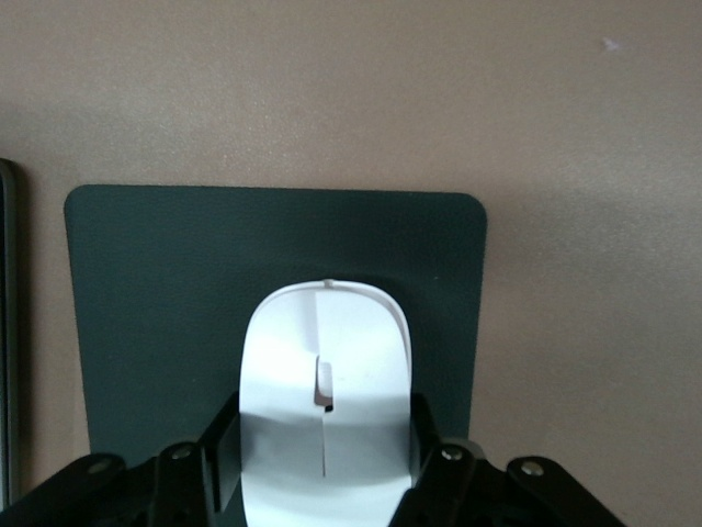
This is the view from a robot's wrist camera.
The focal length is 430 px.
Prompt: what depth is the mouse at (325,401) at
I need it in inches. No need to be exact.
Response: 5

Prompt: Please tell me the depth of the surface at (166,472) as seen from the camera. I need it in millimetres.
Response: 106

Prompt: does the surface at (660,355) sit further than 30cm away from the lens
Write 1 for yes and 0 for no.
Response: 0

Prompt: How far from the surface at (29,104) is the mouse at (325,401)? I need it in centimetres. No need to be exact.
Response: 15

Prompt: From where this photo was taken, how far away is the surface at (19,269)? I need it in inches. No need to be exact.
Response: 6

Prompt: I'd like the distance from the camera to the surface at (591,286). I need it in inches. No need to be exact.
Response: 6

